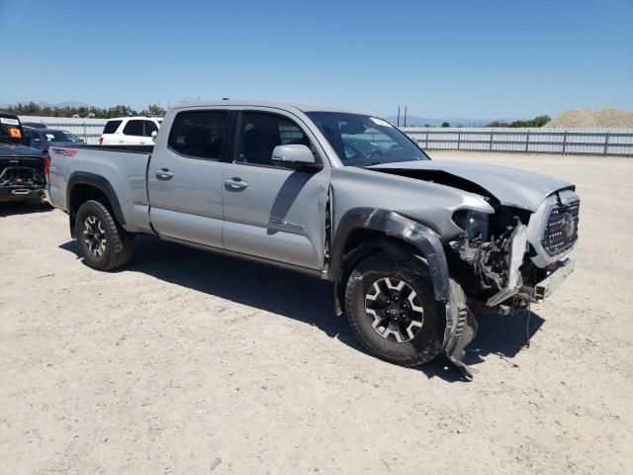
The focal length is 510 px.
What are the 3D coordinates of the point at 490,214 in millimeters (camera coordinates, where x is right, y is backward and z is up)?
(1315, -3830, 176)

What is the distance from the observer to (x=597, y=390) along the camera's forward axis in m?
3.60

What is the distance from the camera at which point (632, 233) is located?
28.1 feet

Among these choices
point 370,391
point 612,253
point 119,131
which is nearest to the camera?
point 370,391

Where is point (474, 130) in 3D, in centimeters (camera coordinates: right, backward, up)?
(1018, -3262, 692)

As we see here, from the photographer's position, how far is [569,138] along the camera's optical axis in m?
29.7

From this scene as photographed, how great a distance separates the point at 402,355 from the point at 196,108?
3.26m

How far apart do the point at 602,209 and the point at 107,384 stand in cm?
1064

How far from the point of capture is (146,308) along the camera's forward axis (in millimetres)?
5082

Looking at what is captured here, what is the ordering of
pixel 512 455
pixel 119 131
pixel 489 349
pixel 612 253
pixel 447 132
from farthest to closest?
pixel 447 132 > pixel 119 131 > pixel 612 253 > pixel 489 349 > pixel 512 455

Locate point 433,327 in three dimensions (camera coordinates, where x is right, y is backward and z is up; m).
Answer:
(0.85, -3.68, -0.65)

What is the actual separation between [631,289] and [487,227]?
295 centimetres

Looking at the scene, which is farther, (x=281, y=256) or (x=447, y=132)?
(x=447, y=132)

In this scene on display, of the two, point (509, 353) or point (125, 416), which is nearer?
point (125, 416)

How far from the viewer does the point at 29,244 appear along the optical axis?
25.5 ft

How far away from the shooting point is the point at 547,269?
406 centimetres

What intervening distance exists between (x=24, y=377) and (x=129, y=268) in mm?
2847

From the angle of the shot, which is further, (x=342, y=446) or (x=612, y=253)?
(x=612, y=253)

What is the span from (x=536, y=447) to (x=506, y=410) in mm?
393

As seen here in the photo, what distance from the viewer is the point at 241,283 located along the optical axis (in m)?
5.90

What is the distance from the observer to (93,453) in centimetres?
288

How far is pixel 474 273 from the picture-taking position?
3686mm

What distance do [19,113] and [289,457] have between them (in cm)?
4861
